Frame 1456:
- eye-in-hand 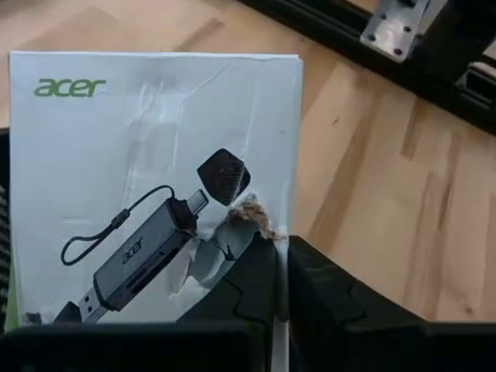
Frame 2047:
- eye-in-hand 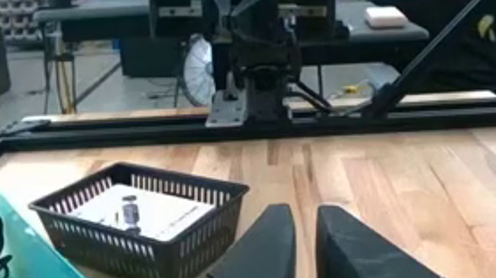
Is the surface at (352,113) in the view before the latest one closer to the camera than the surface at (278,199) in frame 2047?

yes

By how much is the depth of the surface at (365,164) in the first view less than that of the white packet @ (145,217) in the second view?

0.289 m

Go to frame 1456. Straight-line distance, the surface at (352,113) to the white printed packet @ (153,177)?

0.276 m

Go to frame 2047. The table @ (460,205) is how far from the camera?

0.672 m

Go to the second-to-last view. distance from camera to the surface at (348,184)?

0.288 m

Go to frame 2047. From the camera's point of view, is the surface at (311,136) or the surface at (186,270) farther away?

the surface at (311,136)

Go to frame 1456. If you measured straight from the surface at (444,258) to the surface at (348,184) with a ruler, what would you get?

0.091 m

